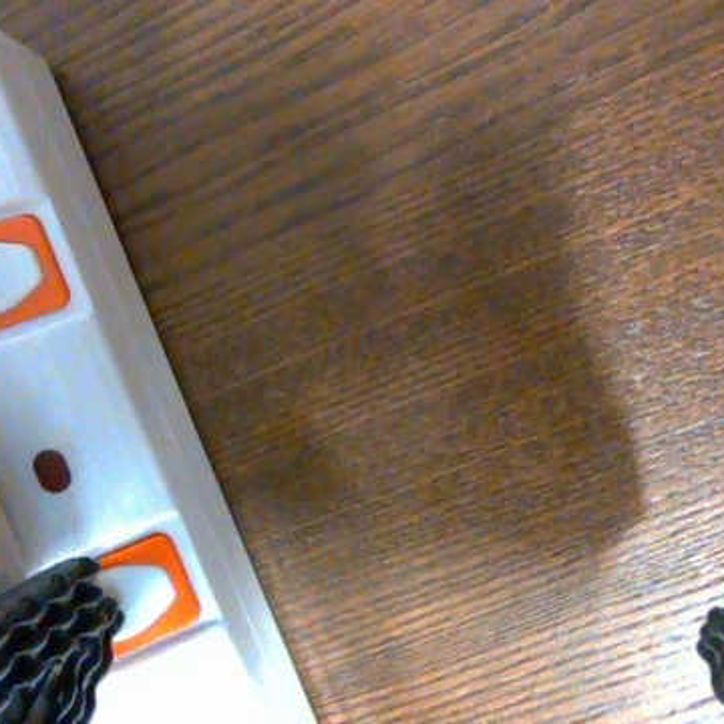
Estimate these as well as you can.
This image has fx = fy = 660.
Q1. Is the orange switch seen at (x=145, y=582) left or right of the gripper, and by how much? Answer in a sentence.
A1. With respect to the gripper tips, the lateral displacement of the orange switch seen at (x=145, y=582) is 43 millimetres to the left.

